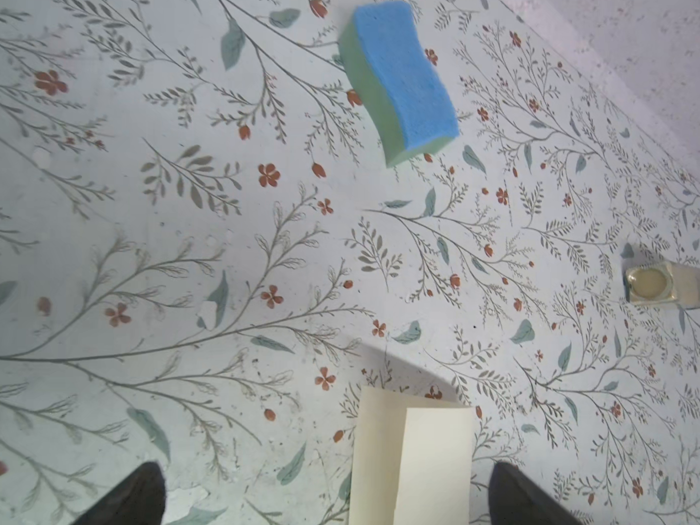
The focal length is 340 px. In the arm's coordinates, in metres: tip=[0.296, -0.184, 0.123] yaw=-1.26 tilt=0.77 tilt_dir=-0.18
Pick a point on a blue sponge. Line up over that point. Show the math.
Blue sponge: at (398, 80)
Going straight down, the gripper lands at: (240, 418)
Offset right in the image ≈ 0.102 m
Offset up in the image ≈ 0.227 m
Image right, in the arm's axes = (cos(yaw), sin(yaw)) = (cos(-1.26), sin(-1.26)) = (0.306, -0.952)
Image up, in the arm's axes = (-sin(yaw), cos(yaw)) = (0.952, 0.306)
Move = offset right × image right + offset up × image up = 0.102 × (0.306, -0.952) + 0.227 × (0.952, 0.306) = (0.247, -0.028) m
Goal = tip + move = (0.296, -0.184) + (0.247, -0.028) = (0.543, -0.212) m
Length of the move = √(0.247² + (-0.028)²) = 0.249 m
Already lined up (within 0.02 m)? 0.249 ≥ 0.02, so no
